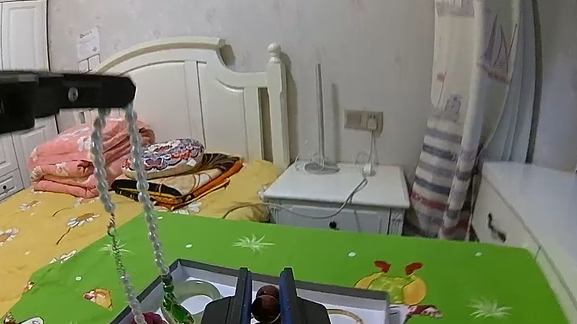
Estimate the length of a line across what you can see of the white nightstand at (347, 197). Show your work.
Physical span ≈ 52.1 cm
Endpoints: (263, 193), (408, 201)
Apparent span = √((408 − 263)² + (201 − 193)²) = 145 px
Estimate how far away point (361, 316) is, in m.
0.319
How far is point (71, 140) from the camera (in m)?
1.286
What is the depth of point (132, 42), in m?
1.473
